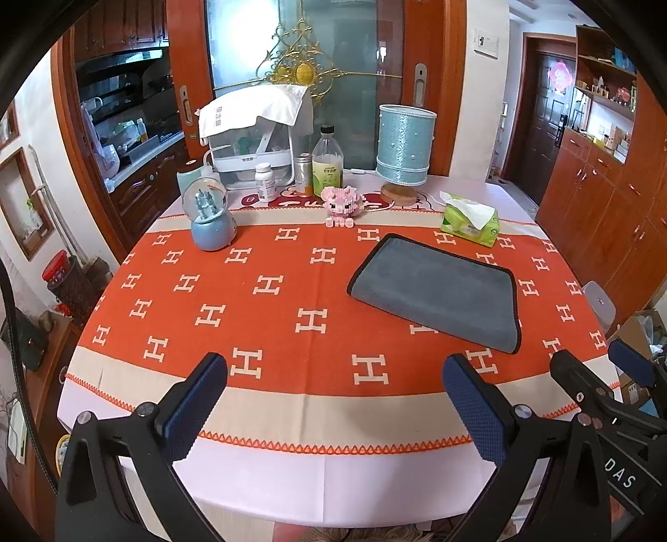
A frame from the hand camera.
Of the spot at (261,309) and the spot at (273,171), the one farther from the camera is the spot at (273,171).
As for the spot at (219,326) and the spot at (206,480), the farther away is the spot at (219,326).
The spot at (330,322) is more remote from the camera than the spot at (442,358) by 2.0 inches.
